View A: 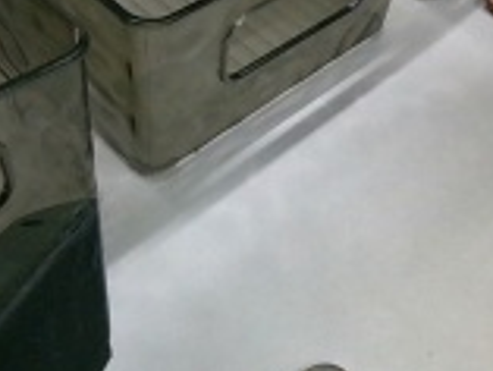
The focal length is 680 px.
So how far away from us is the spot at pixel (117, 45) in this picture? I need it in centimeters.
21.7
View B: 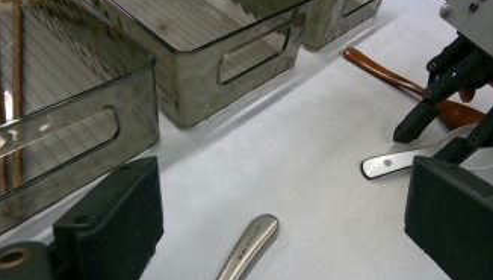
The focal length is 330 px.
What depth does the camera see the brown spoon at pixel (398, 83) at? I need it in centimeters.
34.0
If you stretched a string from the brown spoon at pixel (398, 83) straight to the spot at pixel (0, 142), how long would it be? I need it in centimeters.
33.6
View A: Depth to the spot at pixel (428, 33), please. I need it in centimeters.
33.3
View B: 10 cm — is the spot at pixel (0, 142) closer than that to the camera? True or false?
False
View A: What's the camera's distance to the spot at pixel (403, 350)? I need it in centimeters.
23.1
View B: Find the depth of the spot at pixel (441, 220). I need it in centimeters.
8.2
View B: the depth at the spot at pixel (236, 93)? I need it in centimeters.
28.8
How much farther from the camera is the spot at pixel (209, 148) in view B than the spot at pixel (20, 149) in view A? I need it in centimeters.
6.0
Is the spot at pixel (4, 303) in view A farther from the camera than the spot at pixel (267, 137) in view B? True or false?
False
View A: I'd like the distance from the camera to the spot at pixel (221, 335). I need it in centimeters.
22.9
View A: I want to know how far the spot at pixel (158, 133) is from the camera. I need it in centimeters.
24.7
